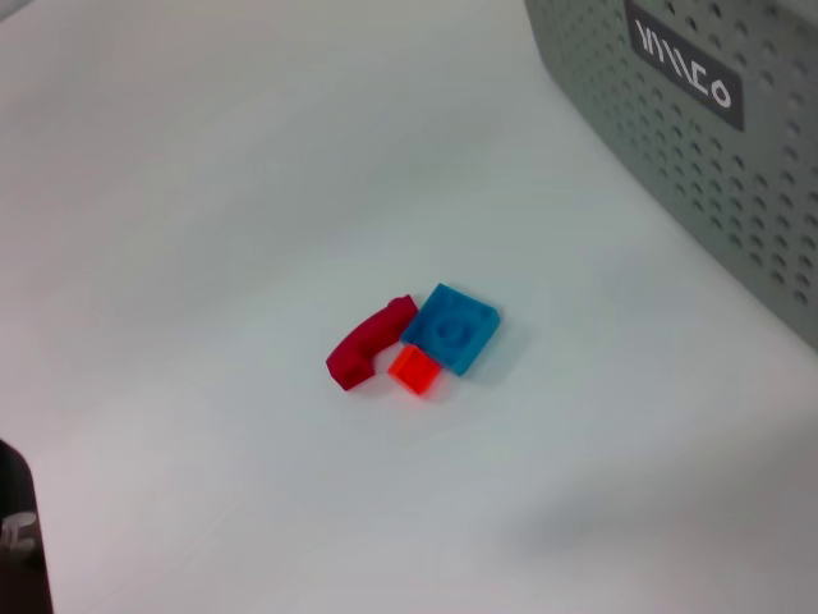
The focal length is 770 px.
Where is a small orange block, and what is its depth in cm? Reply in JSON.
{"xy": [416, 369], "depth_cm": 33.0}
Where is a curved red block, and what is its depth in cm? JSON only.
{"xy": [368, 343], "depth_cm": 34.5}
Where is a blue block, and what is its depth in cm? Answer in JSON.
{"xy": [450, 328], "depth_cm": 33.6}
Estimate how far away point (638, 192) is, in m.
0.346
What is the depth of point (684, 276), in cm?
31.9
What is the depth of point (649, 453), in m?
0.289
